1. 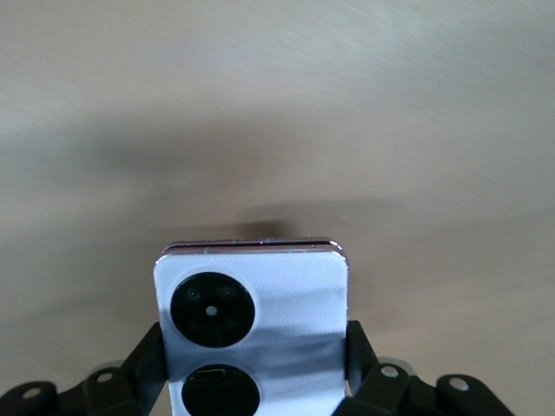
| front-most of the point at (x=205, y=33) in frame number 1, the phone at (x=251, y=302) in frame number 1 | The phone at (x=251, y=302) in frame number 1 |
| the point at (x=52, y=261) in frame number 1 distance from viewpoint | 178 mm |
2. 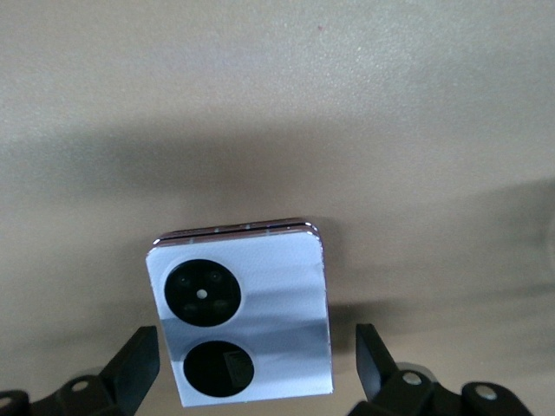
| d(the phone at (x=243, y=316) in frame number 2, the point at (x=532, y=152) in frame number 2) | 141 mm |
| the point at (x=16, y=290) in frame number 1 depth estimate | 182 mm |
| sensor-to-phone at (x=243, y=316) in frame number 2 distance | 144 mm |
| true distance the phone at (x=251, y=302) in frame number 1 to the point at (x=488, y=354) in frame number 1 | 181 mm |
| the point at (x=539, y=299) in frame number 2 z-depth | 161 mm |
